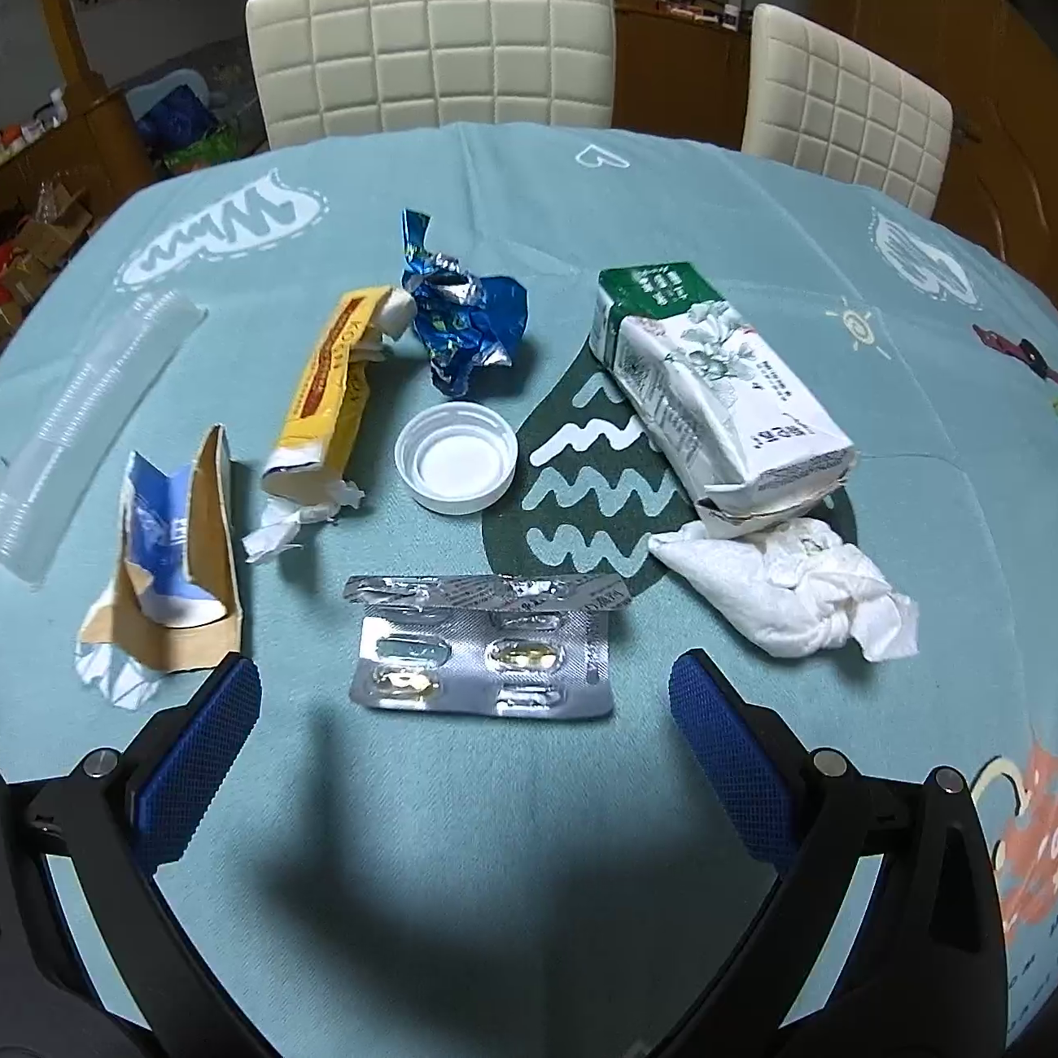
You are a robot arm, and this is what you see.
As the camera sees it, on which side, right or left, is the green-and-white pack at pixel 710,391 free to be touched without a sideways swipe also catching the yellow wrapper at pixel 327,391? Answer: right
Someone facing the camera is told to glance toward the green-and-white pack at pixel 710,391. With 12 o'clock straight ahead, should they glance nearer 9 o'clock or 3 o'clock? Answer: 9 o'clock
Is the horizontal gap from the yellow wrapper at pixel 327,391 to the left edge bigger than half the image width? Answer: no
